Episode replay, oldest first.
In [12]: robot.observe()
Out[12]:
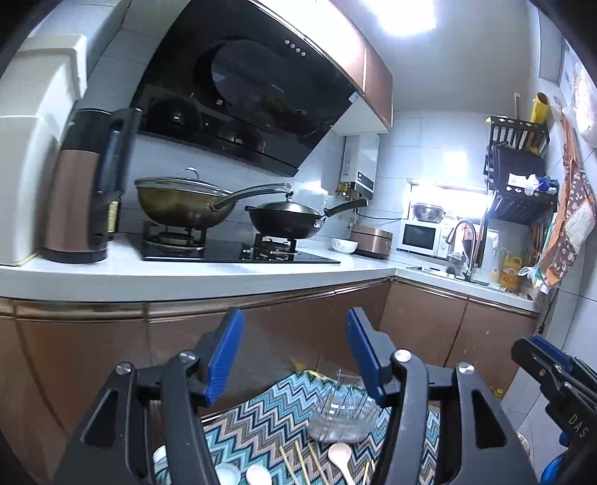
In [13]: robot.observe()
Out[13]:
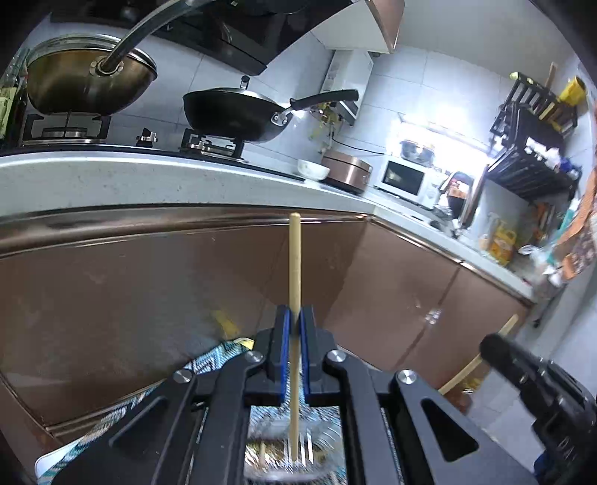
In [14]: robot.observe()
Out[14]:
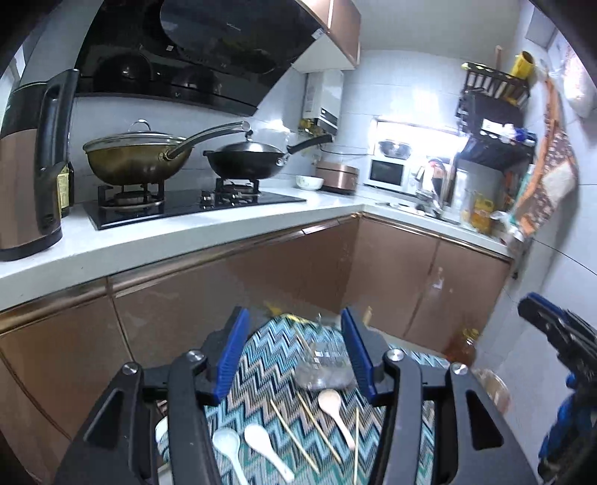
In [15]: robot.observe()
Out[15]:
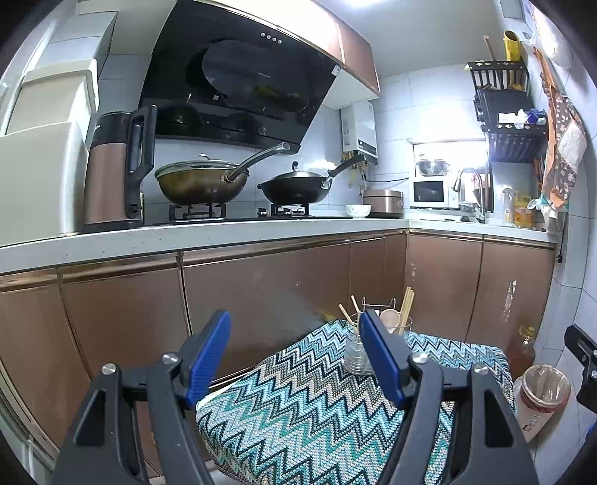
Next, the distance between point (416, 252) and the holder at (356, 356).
92.1 cm

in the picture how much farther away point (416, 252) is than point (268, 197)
19.4 cm

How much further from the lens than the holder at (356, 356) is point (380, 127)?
127.3 cm

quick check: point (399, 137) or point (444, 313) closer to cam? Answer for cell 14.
point (444, 313)

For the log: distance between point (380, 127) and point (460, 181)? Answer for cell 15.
94.1 cm

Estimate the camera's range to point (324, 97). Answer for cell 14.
130.0 cm

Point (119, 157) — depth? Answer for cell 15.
32.7 cm

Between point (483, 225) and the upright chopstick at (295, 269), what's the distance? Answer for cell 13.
151.0 cm

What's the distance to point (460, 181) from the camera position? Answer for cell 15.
111.2 cm

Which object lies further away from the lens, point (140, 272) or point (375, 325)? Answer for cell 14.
point (375, 325)

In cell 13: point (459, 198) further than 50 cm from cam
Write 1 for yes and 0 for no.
1

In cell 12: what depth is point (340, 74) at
77.4 cm

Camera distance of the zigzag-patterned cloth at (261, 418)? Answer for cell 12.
43.4 cm

